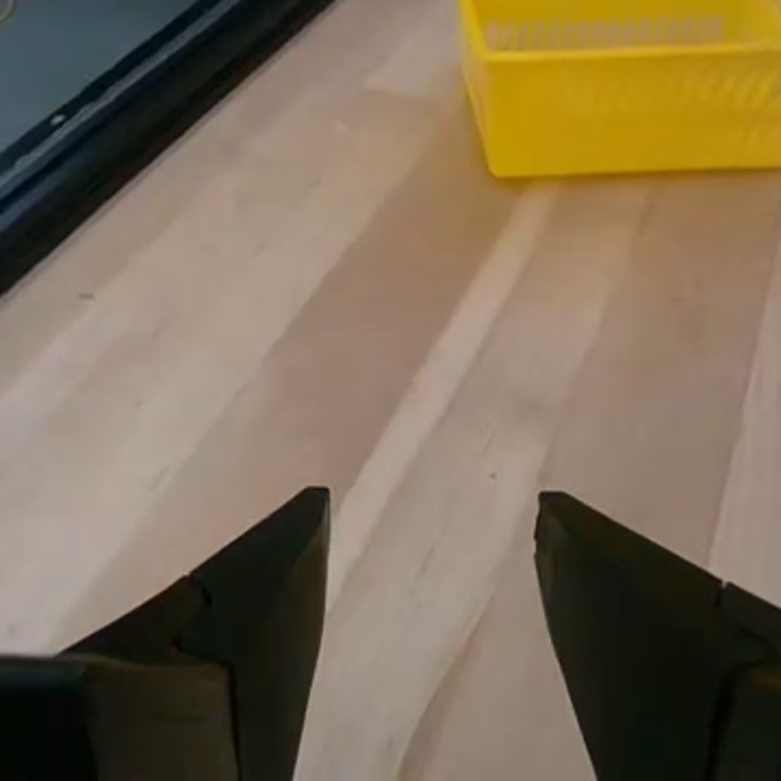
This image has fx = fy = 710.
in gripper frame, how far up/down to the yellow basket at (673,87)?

Up 7.4 centimetres

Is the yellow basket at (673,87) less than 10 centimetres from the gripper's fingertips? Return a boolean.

False

